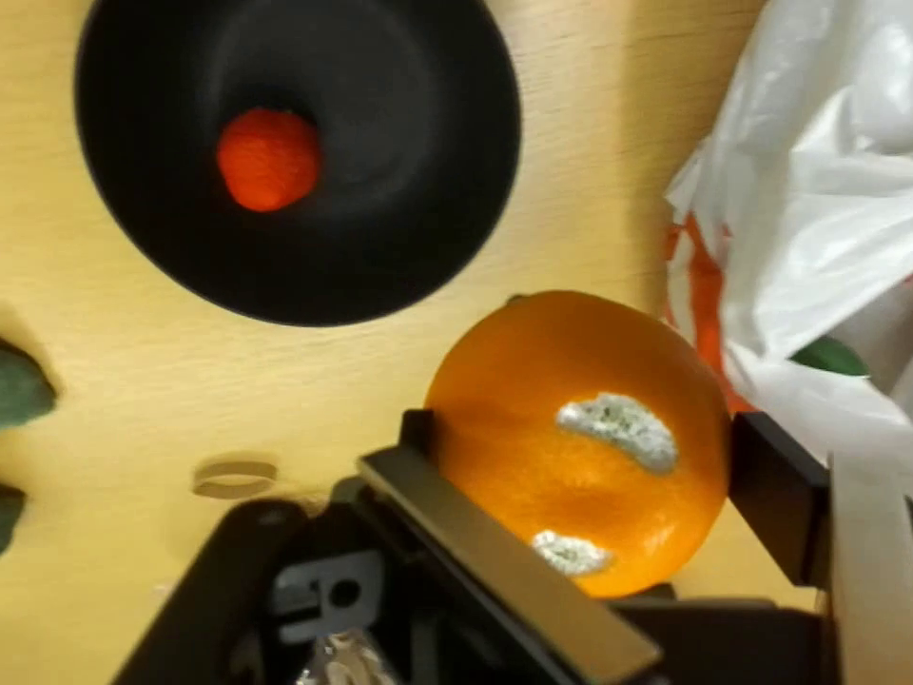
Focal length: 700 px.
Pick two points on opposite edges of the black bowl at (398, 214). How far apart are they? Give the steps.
Physical size ≈ 17.1 cm
Edges: (87, 163), (517, 163)
Size in pixels = 517 - 87 = 430 px
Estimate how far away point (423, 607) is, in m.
0.100
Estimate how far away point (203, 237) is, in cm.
32.8
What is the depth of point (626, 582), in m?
0.146
